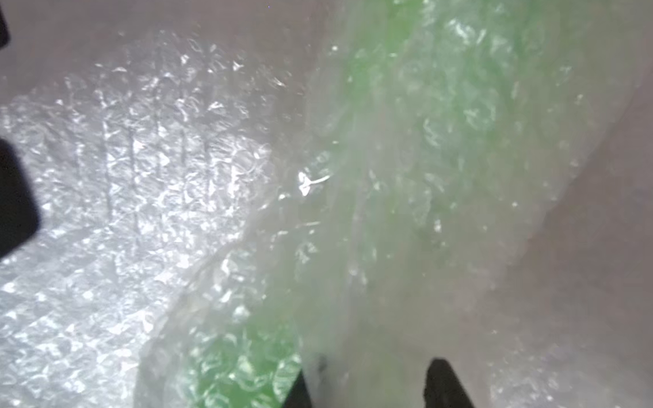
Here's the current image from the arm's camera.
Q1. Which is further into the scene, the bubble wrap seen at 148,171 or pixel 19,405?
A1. Pixel 19,405.

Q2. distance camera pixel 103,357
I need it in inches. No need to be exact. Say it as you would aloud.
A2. Seven inches.

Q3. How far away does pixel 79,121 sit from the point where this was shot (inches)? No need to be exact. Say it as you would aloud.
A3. Six inches.

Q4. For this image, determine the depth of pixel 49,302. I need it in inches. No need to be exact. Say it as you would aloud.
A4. Seven inches.

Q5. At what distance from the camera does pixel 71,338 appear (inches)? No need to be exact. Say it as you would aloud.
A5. Seven inches.

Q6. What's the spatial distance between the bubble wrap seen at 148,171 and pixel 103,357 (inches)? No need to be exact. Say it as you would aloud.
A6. Three inches.

